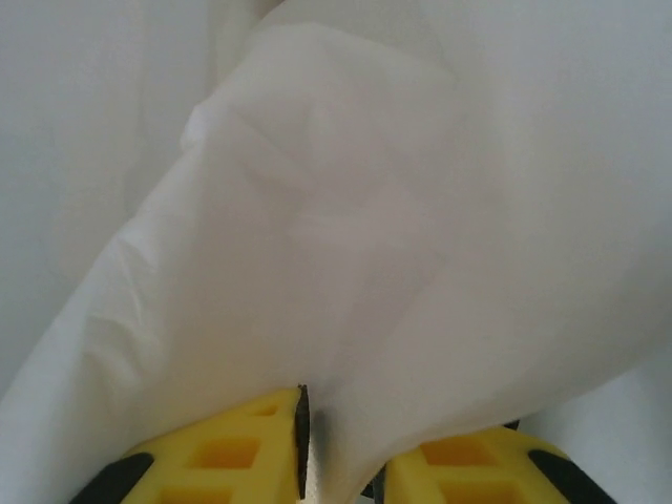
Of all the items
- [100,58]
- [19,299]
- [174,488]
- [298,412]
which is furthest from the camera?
[19,299]

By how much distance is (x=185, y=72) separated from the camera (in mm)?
233

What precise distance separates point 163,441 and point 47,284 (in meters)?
0.287

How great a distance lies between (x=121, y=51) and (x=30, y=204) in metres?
0.128

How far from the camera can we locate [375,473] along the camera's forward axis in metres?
0.073

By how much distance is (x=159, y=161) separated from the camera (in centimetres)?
25.3

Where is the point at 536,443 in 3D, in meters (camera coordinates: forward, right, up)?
(0.064, 0.032, -0.030)

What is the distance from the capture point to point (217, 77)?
230 millimetres

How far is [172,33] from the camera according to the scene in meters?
0.226

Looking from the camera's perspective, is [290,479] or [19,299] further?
[19,299]

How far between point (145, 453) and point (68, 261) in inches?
10.78

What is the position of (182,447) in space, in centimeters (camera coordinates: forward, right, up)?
(6.5, -2.4, -3.1)

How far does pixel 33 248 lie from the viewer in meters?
0.291

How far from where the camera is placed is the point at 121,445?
75 mm

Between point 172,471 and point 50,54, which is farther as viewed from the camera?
point 50,54

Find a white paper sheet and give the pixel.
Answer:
(336,263)

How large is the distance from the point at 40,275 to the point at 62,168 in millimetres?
84

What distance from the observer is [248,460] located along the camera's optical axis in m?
0.068
